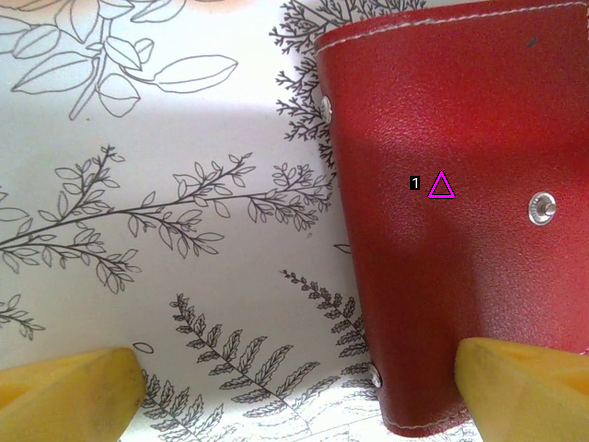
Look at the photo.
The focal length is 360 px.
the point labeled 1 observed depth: 9 cm
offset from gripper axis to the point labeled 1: right: 3 cm, then up: 4 cm
